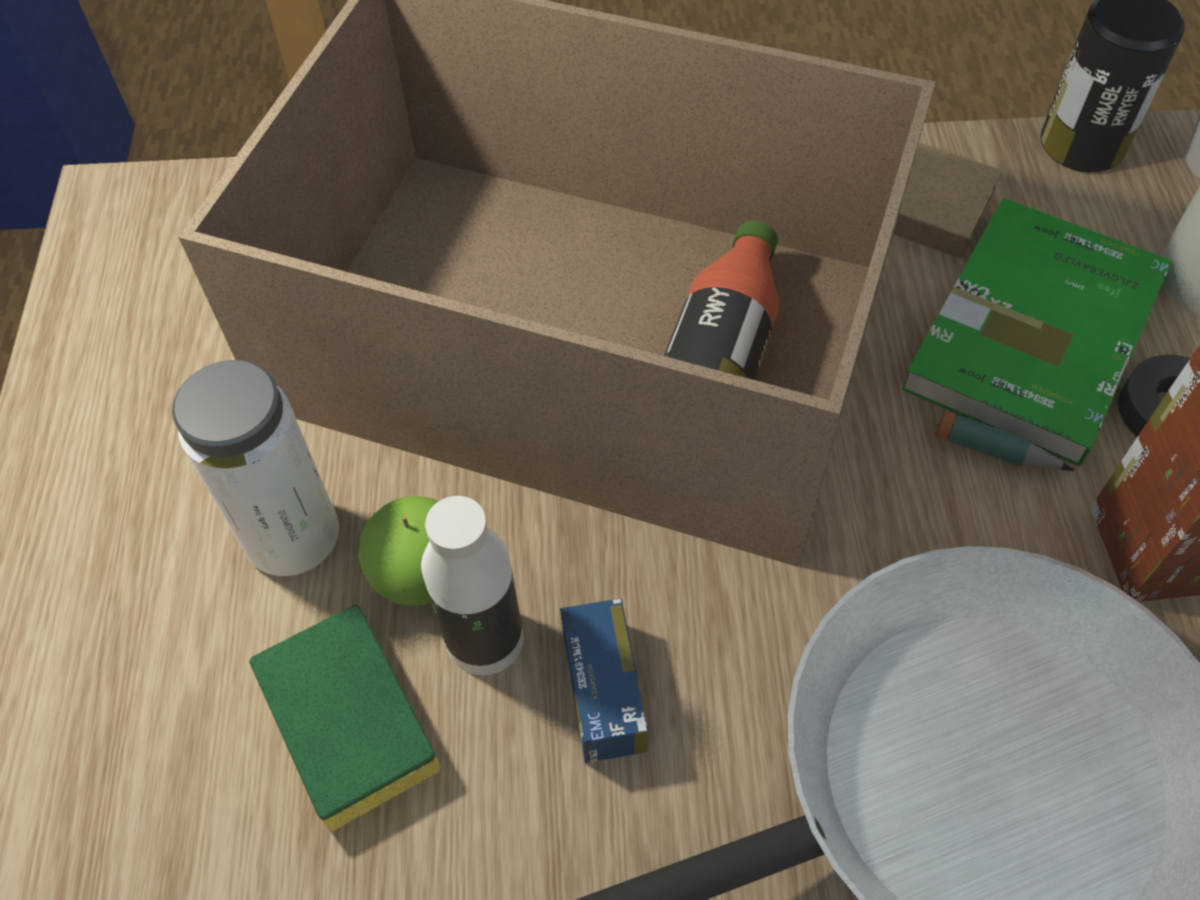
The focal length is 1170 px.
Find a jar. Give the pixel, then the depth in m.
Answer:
[256, 465], 0.628 m

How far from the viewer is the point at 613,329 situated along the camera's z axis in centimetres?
83.4

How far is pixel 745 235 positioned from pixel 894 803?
39.1 centimetres

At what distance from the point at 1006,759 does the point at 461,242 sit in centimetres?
51.8

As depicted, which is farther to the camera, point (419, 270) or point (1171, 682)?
point (419, 270)

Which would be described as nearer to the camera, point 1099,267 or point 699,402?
point 699,402

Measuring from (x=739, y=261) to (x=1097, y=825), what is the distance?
15.94 inches

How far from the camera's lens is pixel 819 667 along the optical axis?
26.20 inches

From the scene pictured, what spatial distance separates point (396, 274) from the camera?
866 millimetres

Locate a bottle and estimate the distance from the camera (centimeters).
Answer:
(471, 587), 60.8 centimeters

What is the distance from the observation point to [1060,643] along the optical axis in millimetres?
700

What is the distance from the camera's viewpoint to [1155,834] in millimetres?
639

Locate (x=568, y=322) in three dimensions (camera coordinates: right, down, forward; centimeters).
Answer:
(-2.2, -9.1, 83.8)

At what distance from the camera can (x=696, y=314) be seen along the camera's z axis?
30.19 inches

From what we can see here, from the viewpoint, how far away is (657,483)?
0.71 metres

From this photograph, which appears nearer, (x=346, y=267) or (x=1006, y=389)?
(x=1006, y=389)

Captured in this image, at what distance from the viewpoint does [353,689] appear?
2.187 ft

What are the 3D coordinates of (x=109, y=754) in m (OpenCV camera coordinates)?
(-0.283, 0.176, 0.678)

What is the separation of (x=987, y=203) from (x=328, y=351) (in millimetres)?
501
